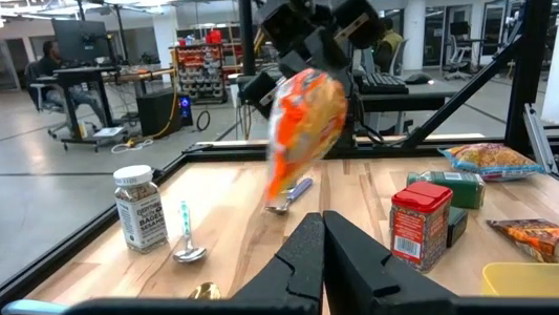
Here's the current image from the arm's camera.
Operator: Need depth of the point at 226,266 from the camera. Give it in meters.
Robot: The point at 226,266 sits about 0.407 meters away.
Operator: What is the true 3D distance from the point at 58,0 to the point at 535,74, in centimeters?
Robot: About 594.9 centimeters.
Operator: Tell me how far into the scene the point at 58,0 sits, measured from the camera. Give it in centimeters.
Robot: I'd estimate 489.8 centimeters.
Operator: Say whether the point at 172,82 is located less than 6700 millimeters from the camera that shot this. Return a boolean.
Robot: True
